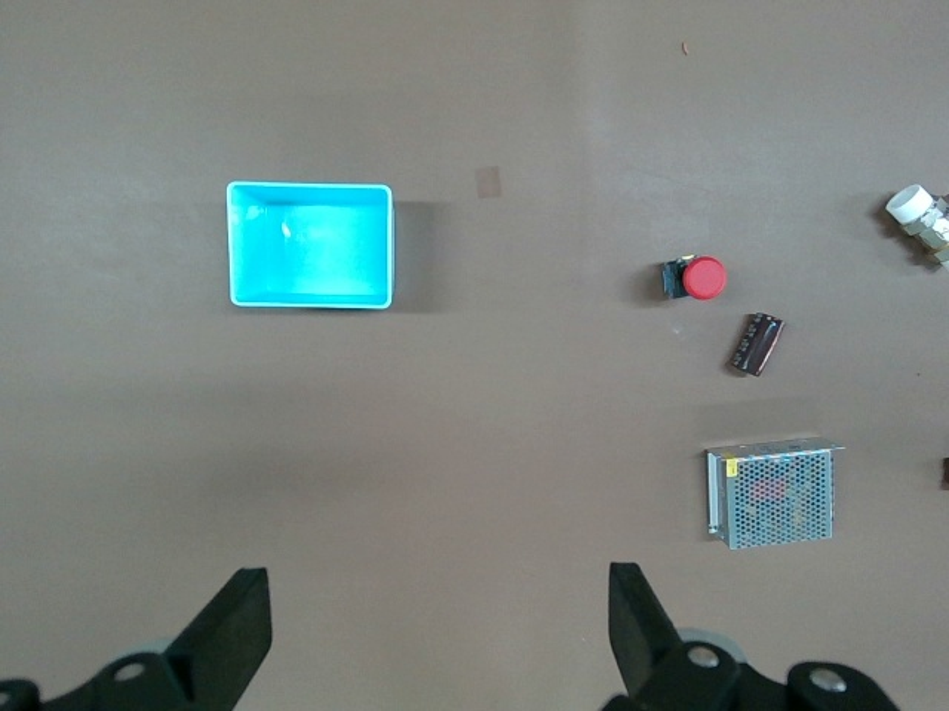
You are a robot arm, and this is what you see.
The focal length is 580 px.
Input: left/right distance from the fingertips to the red button
Use cm. Use a full sentence.
Output: The arm's lateral step to align the jaws with the red button is 21 centimetres right.
Input: Would the red button remain out ahead of the end effector after it moves 90 centimetres forward?
Output: no
Input: Seen from my wrist camera, is the red button above or below my line, and how far (cm)? Use a full sentence.
Output: To bring the jaws onto the red button vertically in the wrist view, the gripper should travel 11 centimetres up.
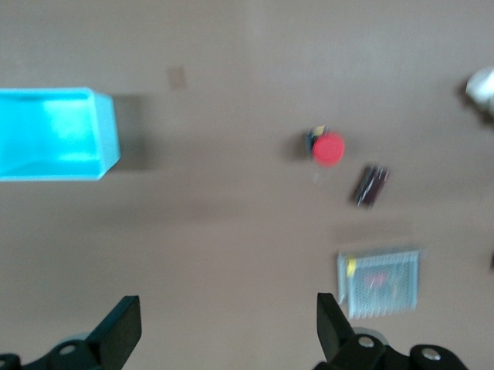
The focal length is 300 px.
Input: left/right distance from the fingertips to the cyan box at <59, 135>
Use cm. Use a full sentence.
Output: The arm's lateral step to align the jaws with the cyan box at <59, 135> is 26 centimetres left.
Input: Would the cyan box at <59, 135> remain out ahead of the end effector after it moves 50 centimetres forward?
Output: no
Input: Seen from my wrist camera, is the cyan box at <59, 135> above or below my line, and how far (cm)? Use a full sentence.
Output: To bring the jaws onto the cyan box at <59, 135> vertically in the wrist view, the gripper should travel 12 centimetres up.
